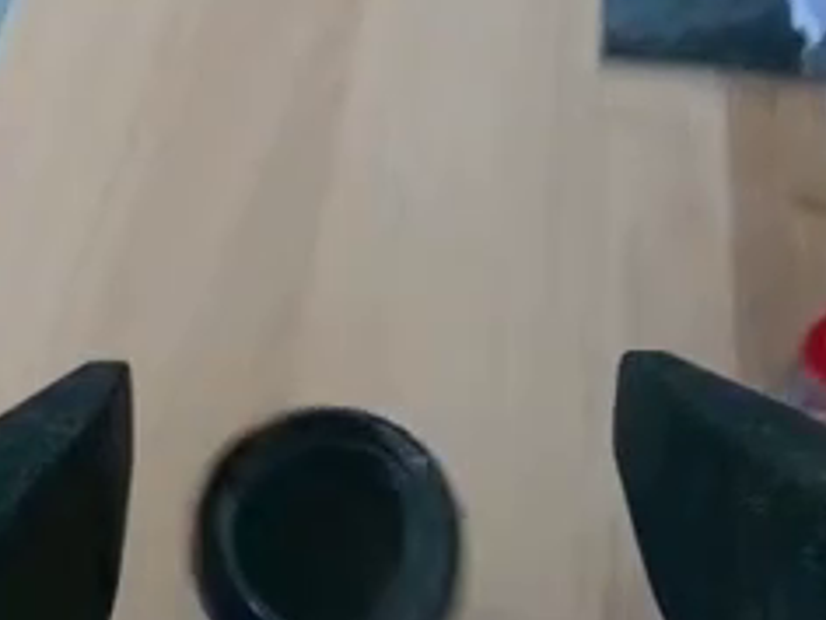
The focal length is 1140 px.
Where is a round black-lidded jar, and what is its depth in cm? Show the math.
Pixel: (323, 551)
Edge pixels: (195, 561), (455, 594)
Size in pixels = √((455 − 195)² + (594 − 561)²) = 262 px
Real size ≈ 4.1 cm
Depth = focal length × real size ÷ size in pixels = 1140 × 4.1 ÷ 262 = 17.8 cm
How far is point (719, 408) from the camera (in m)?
0.089
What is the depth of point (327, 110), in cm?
35.3
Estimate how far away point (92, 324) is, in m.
0.323
